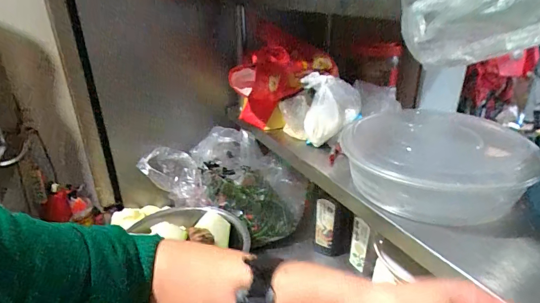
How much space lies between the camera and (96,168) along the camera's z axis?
97.1cm

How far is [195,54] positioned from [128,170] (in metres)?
0.388

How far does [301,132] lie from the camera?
78.5cm

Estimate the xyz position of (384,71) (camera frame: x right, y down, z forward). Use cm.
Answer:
(29.1, -20.2, 88.6)

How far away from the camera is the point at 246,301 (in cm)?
29.4

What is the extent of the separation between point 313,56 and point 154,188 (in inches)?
20.94

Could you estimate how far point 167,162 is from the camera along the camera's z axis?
0.946 m

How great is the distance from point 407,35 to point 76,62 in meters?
0.762

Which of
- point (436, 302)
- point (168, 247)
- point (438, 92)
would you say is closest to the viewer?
point (436, 302)

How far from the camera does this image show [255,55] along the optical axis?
736 millimetres

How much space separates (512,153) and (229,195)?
614mm

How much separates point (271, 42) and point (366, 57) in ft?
0.959

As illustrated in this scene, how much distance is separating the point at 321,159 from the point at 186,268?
0.449 metres

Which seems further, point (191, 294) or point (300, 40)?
point (300, 40)

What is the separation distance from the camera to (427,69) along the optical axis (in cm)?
81.6

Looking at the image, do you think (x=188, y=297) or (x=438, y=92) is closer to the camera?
(x=188, y=297)

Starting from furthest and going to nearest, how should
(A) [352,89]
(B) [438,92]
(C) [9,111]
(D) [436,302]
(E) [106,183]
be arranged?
(C) [9,111] → (E) [106,183] → (B) [438,92] → (A) [352,89] → (D) [436,302]

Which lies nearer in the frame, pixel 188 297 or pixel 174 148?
pixel 188 297

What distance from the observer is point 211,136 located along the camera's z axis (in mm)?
867

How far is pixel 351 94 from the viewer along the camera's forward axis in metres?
0.738

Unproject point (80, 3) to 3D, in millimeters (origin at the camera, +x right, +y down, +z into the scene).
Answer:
(-379, -295, 697)

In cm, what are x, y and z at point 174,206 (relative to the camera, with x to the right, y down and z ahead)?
(-25.7, 14.8, 94.1)

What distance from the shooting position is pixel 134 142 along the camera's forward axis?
101.5cm
